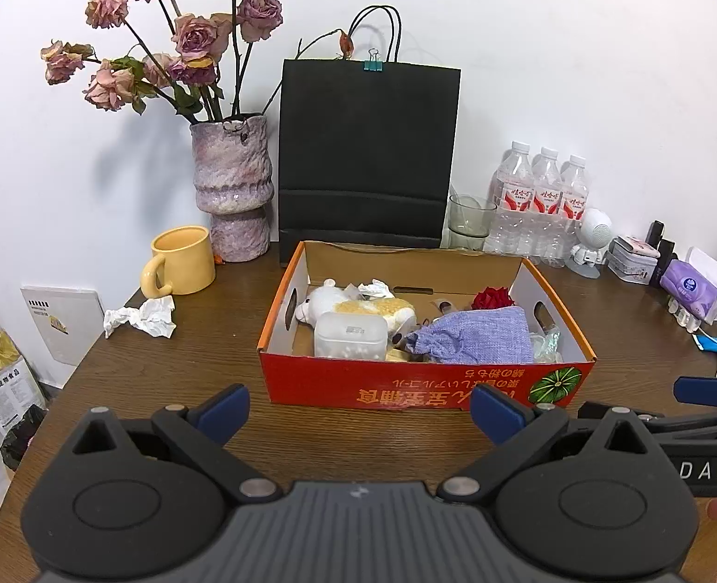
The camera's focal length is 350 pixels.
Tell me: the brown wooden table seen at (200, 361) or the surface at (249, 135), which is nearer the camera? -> brown wooden table seen at (200, 361)
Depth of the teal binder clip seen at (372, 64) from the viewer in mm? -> 418
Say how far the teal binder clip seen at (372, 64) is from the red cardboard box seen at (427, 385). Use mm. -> 426
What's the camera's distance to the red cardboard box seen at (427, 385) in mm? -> 302
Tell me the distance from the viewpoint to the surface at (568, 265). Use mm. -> 634
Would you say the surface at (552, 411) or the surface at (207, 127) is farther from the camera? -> surface at (207, 127)
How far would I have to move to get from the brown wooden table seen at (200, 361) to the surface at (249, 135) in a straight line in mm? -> 331
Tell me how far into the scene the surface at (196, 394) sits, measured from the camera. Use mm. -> 331
